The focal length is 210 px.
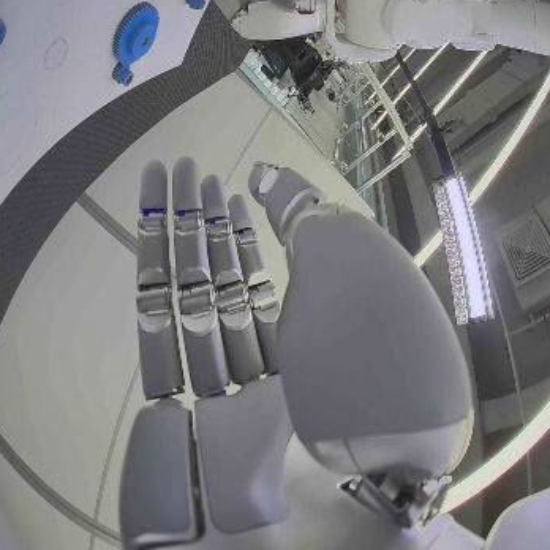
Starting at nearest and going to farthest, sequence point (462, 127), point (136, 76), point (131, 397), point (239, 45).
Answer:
1. point (136, 76)
2. point (239, 45)
3. point (131, 397)
4. point (462, 127)

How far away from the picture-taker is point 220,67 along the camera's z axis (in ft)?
1.529

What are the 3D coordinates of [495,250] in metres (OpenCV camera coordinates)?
(2.373, -0.145, 1.528)

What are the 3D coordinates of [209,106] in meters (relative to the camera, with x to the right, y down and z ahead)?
(-0.389, -0.736, 1.026)

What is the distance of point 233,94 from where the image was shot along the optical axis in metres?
1.039

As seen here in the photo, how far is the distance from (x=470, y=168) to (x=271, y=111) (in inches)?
110.02

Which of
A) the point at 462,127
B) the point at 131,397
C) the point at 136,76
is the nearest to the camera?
the point at 136,76

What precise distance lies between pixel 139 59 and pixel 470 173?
337.0 cm

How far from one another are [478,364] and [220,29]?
297.1 cm

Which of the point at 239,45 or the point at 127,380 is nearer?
the point at 239,45

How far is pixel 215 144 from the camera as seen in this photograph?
1.156 metres

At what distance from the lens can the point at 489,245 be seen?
159.8 cm

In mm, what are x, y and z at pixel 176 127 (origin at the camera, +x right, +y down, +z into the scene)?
(-559, -623, 999)

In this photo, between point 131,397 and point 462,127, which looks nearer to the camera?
point 131,397

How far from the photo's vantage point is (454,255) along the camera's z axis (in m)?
0.493

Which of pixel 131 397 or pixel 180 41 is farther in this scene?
pixel 131 397

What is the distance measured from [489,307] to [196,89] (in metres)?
0.894

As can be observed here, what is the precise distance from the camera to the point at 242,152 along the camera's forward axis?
1259 mm

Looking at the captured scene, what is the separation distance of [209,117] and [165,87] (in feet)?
2.912

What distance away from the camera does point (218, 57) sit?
0.407m

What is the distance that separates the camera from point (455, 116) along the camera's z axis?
7.156 ft

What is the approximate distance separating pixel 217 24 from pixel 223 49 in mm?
125

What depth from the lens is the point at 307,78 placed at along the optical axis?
1.603 meters
